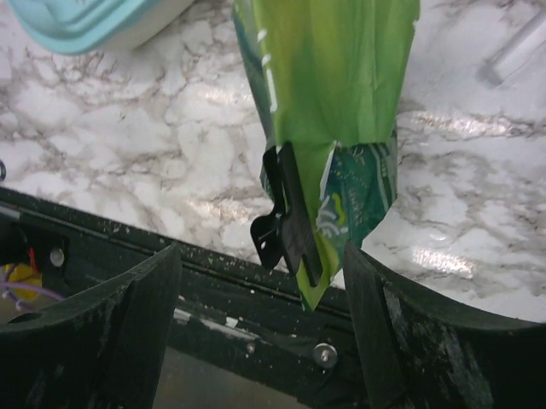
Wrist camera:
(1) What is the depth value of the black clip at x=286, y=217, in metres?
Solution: 0.188 m.
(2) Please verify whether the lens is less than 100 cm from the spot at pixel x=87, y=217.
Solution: yes
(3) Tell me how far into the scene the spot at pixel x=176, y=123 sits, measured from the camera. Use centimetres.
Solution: Depth: 42.6 cm.
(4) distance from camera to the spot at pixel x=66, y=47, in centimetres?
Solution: Maybe 35.1 cm.
